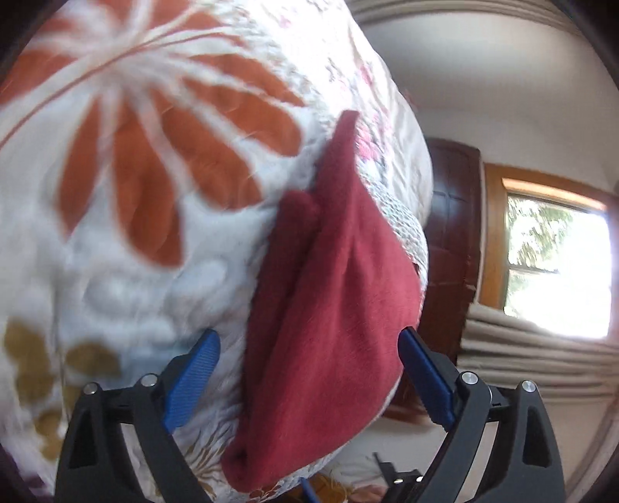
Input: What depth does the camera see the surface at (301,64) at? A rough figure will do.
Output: Roughly 16 inches
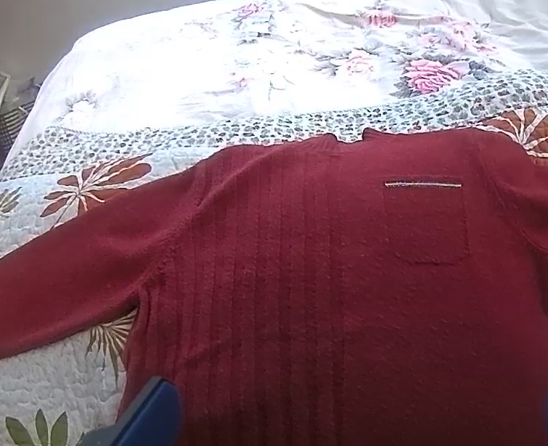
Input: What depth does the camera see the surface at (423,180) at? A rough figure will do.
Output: Roughly 18 inches
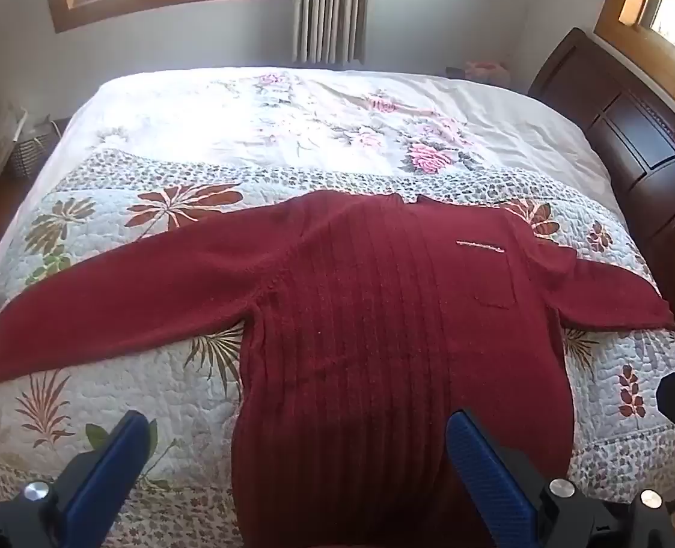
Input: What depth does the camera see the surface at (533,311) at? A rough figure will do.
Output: Roughly 19 inches
